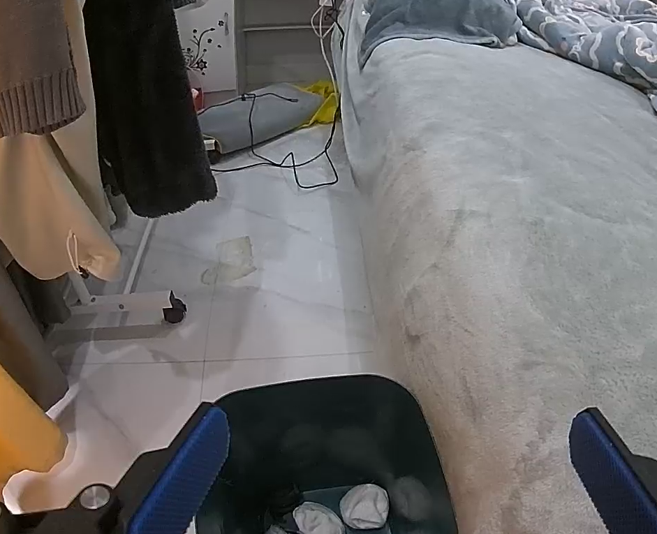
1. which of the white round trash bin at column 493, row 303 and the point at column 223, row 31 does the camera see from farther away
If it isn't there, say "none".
none
2. I need to know which is nearer the camera, the point at column 609, row 306 or the teal bin at column 323, row 405. If it isn't there, say "none".
The point at column 609, row 306.
